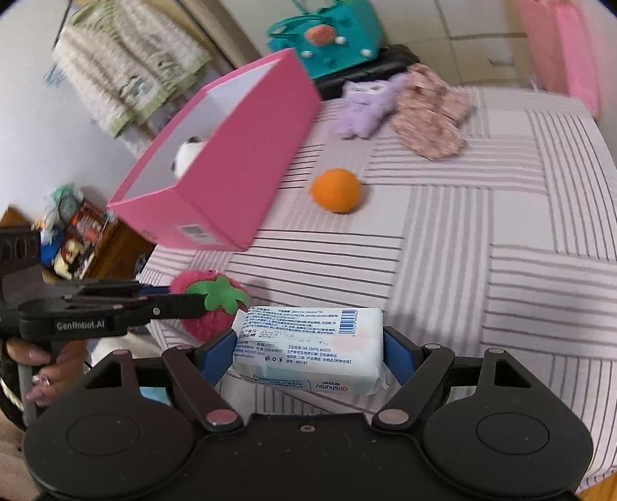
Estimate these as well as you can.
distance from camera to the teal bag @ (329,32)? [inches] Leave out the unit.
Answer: 26.1
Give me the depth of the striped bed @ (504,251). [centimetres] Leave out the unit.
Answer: 18.0
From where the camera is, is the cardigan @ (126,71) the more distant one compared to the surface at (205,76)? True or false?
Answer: false
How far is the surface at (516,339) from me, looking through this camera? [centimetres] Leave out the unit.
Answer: 14.5
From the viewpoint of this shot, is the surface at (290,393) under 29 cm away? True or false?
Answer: true
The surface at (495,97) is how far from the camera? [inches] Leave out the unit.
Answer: 10.5
